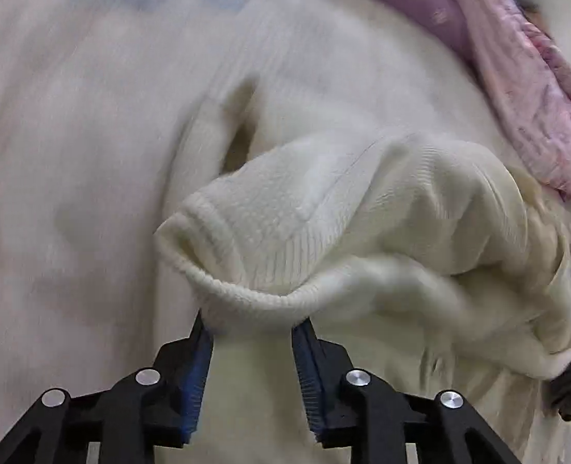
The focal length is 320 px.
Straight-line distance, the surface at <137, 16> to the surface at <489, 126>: 591 mm.
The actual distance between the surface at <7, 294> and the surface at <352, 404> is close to 187 mm.
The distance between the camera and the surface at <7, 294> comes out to 125 mm.
